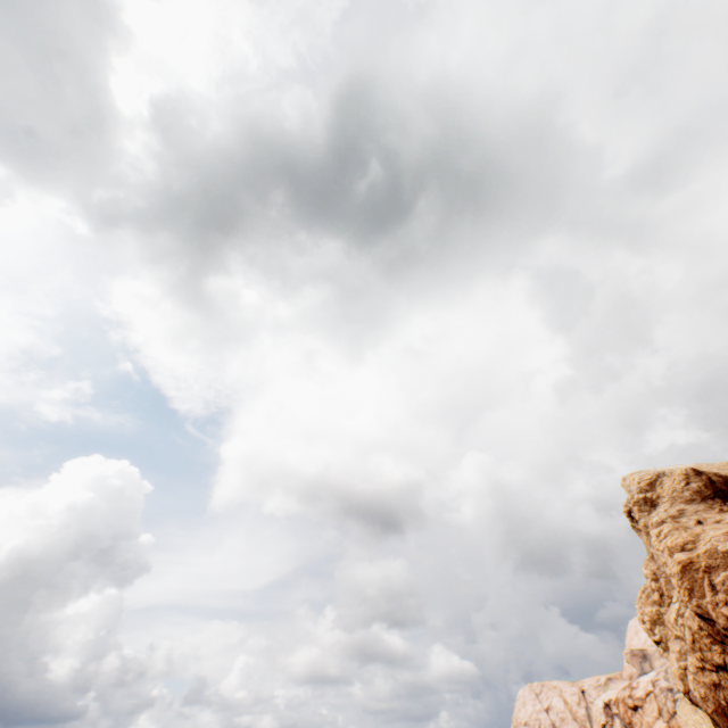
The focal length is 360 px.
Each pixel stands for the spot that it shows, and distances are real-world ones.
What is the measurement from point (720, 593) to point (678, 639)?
649cm

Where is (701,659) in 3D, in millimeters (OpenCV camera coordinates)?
(22455, 19653, 24234)

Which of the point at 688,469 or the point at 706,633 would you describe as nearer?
the point at 706,633

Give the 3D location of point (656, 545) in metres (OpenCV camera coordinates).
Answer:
(25.44, 15.76, 31.61)

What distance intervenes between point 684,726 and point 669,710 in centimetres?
1453

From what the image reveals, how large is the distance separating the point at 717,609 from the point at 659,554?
325 inches

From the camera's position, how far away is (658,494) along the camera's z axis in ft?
121

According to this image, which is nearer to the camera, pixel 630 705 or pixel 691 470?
pixel 691 470

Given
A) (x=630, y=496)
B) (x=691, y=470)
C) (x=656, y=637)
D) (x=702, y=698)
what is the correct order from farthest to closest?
1. (x=630, y=496)
2. (x=691, y=470)
3. (x=656, y=637)
4. (x=702, y=698)

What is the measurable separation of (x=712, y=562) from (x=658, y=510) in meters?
12.8

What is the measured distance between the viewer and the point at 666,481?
36969 millimetres

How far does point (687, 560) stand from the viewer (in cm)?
2545

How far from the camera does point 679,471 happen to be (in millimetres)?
36156

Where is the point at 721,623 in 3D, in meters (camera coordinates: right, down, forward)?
(22.74, 16.52, 23.14)

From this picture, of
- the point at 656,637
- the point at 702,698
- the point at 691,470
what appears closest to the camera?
the point at 702,698

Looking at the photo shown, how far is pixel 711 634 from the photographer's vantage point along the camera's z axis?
941 inches

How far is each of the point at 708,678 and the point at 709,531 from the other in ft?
32.4

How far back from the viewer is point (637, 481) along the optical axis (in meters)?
38.9

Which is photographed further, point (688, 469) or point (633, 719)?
point (633, 719)

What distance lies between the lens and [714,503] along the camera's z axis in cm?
3306

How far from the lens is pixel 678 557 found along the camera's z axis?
2600 centimetres

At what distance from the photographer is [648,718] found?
75.5 meters

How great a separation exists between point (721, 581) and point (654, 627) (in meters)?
9.18
